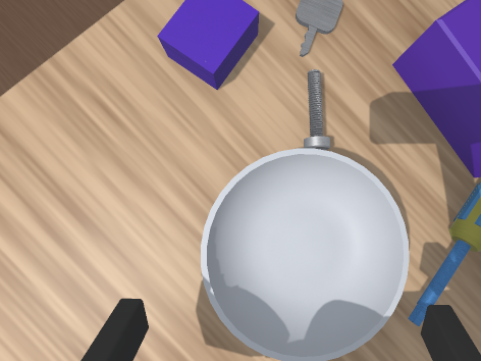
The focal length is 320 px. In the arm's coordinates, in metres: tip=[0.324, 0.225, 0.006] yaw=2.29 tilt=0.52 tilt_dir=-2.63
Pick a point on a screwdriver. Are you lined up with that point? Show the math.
Screwdriver: at (471, 234)
Where the gripper would land: (272, 283)
Error right in the picture ≈ 0.108 m
Error up in the picture ≈ 0.029 m
Picture right, in the arm's axes = (cos(yaw), sin(yaw)) = (cos(2.29), sin(2.29)) = (-0.659, 0.752)
Picture up, in the arm's axes = (-sin(yaw), cos(yaw)) = (-0.752, -0.659)
Move = error right * picture right + error up * picture up = 0.108 * (-0.659, 0.752) + 0.029 * (-0.752, -0.659) = (-0.093, 0.062) m
Target = tip + move = (0.324, 0.225) + (-0.093, 0.062) = (0.231, 0.287) m
Length of the move = sqrt((-0.093)^2 + 0.062^2) = 0.112 m
Lined up (within 0.02 m)? 0.112 >= 0.02, so no
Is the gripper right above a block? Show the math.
Block: at (210, 32)
Where the gripper would land: (272, 283)
Error right in the picture ≈ -0.036 m
Error up in the picture ≈ 0.134 m
Picture right, in the arm's axes = (cos(yaw), sin(yaw)) = (cos(2.29), sin(2.29)) = (-0.659, 0.752)
Picture up, in the arm's axes = (-sin(yaw), cos(yaw)) = (-0.752, -0.659)
Move = error right * picture right + error up * picture up = -0.036 * (-0.659, 0.752) + 0.134 * (-0.752, -0.659) = (-0.077, -0.115) m
Target = tip + move = (0.324, 0.225) + (-0.077, -0.115) = (0.247, 0.110) m
Length of the move = sqrt((-0.077)^2 + (-0.115)^2) = 0.138 m
Lined up (within 0.02 m)? 0.138 >= 0.02, so no
